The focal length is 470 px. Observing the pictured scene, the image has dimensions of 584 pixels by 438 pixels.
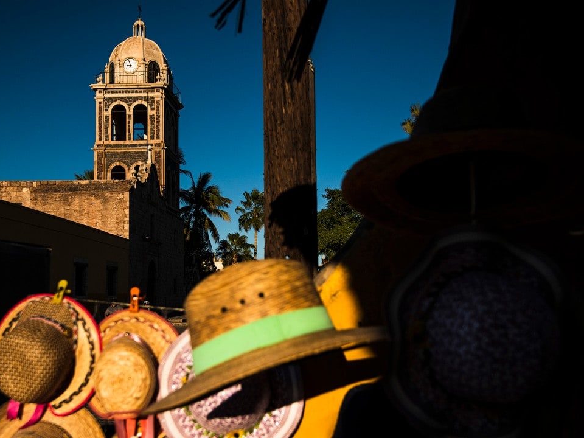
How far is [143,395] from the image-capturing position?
2007 millimetres

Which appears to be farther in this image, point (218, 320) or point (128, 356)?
point (128, 356)

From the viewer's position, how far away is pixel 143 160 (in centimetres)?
2895

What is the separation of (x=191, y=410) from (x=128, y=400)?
16.8 inches

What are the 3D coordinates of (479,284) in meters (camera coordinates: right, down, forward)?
(0.45, 0.16, 1.17)

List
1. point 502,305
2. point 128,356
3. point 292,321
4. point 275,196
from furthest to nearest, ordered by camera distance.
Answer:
point 275,196 → point 128,356 → point 292,321 → point 502,305

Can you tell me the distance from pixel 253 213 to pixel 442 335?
45.0m

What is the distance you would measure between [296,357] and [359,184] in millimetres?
576

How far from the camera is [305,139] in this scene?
2.52 m

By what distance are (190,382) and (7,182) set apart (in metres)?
20.5

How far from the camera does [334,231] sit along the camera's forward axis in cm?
3167

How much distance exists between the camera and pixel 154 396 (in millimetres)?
2051

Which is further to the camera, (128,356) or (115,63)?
(115,63)

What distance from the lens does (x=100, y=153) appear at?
94.3 feet

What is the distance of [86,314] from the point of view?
248cm

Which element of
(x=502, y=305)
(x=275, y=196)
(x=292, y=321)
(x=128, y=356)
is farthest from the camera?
(x=275, y=196)

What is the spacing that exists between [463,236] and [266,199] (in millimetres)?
1364

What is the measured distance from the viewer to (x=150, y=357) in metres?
2.12

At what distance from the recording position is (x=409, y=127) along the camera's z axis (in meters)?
22.6

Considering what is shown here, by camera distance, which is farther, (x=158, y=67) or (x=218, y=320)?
(x=158, y=67)

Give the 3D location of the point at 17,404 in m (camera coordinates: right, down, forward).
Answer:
(-1.45, 0.99, 2.36)

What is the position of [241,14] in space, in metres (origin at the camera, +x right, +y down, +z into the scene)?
(-0.23, -0.92, 2.07)

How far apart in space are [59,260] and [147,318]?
37.7 feet
